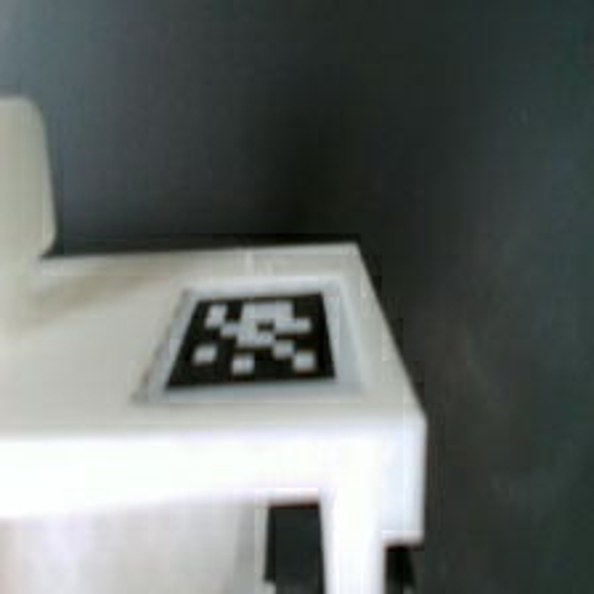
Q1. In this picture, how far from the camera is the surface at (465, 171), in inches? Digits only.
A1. 4.5

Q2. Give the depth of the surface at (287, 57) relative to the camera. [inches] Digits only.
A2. 4.3

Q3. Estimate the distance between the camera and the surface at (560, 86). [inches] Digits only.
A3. 4.4

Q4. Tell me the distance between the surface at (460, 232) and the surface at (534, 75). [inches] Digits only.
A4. 1.2

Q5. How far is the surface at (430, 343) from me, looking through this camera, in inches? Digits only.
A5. 4.8

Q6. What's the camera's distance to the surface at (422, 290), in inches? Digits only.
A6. 4.7

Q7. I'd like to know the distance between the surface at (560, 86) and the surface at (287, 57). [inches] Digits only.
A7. 2.9

